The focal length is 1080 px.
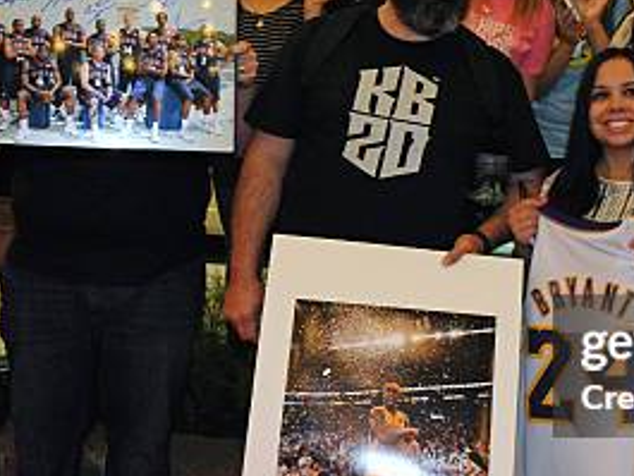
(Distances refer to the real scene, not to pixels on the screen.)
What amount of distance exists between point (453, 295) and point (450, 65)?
2.22 ft

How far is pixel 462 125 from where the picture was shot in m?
2.97

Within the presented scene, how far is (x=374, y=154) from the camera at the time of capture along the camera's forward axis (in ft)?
9.77

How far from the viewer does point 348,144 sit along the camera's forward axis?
3.00m

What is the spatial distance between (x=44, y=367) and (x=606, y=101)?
6.05 ft

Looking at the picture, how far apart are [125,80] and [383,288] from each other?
0.93 m

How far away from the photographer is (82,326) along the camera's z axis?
3.36 metres

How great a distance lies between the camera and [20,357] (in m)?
3.38

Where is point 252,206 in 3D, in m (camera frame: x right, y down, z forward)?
(-0.19, -0.09, 3.21)

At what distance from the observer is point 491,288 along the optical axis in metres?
2.78

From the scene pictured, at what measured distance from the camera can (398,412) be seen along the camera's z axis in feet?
9.09

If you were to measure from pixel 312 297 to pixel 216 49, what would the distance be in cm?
78

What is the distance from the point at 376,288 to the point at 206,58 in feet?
2.72

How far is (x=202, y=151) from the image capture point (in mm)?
3102

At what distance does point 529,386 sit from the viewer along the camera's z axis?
2.98 m

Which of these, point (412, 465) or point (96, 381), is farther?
point (96, 381)

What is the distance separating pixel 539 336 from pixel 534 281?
0.15 metres

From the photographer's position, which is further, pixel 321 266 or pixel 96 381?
pixel 96 381

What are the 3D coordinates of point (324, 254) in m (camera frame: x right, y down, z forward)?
(0.02, 0.04, 2.81)

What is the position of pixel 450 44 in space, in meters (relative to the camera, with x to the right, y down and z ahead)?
(0.38, -0.55, 3.04)
